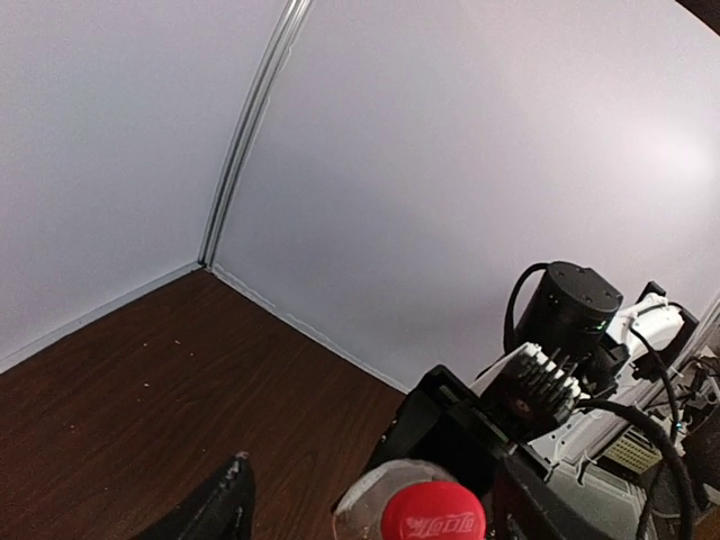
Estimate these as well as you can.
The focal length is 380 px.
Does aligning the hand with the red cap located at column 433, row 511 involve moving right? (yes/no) yes
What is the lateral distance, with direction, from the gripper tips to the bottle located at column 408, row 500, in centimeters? Should be 1.1 cm to the right.
